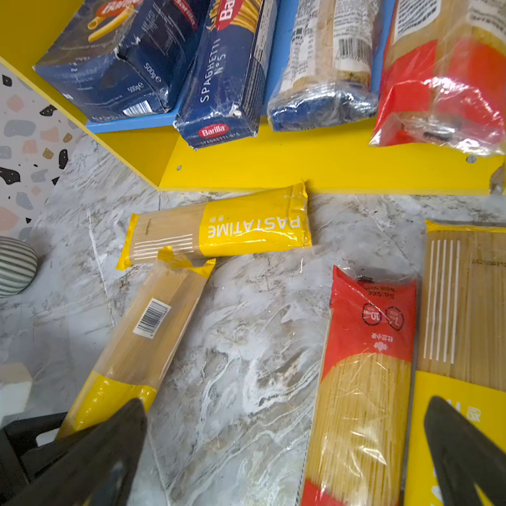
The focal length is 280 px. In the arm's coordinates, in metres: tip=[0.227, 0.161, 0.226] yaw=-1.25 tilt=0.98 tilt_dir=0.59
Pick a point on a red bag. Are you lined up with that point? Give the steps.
Red bag: pixel (365, 394)
Where the gripper would land if lowered vertically: (358, 405)
Offset right in the picture ≈ 0.008 m
Offset up in the picture ≈ 0.008 m
Picture right, in the arm's axes = (cos(yaw), sin(yaw)) = (cos(-1.25), sin(-1.25)) = (0.315, -0.949)
Picture up, in the arm's axes = (-sin(yaw), cos(yaw)) = (0.949, 0.315)
Move = offset right · picture right + offset up · picture up = 0.008 · (0.315, -0.949) + 0.008 · (0.949, 0.315) = (0.010, -0.005) m
Target = tip + move = (0.227, 0.161) + (0.010, -0.005) = (0.237, 0.156) m
Distance to move = √(0.010² + (-0.005)²) = 0.011 m
Lined up (within 0.02 m)? 0.011 < 0.02, so yes
